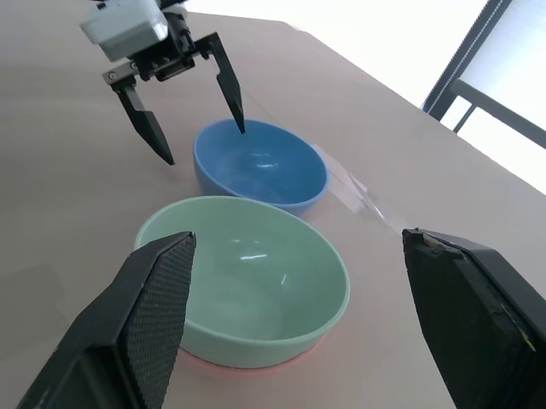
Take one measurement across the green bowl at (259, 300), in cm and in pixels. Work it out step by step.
Physical size ≈ 12.5 cm
Opposite edges: (211, 197), (288, 360)
Size in pixels = √((288 - 211)² + (360 - 197)²) = 180 px
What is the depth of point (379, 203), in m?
0.42
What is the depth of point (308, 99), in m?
0.58
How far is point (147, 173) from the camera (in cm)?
33.1
